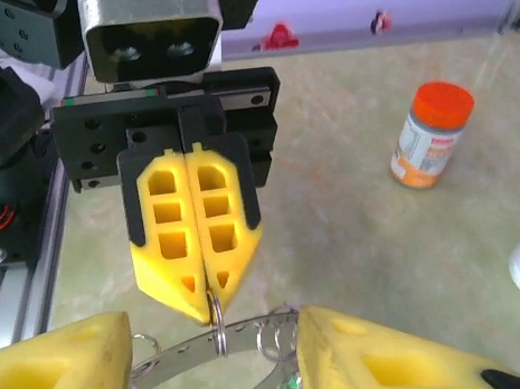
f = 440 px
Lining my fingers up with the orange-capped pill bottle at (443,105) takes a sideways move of 21.9 centimeters right.
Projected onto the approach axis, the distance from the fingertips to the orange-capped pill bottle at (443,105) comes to 31.9 centimeters.
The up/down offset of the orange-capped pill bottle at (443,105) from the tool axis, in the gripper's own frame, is 5.2 centimeters down.
